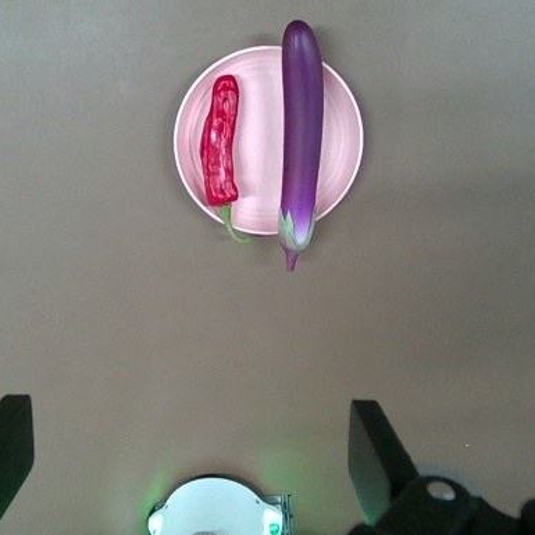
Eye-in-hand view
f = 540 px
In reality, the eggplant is 37 mm wide.
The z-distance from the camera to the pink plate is 591 mm.
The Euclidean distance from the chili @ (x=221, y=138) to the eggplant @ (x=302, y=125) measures 84 mm.
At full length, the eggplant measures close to 226 mm.
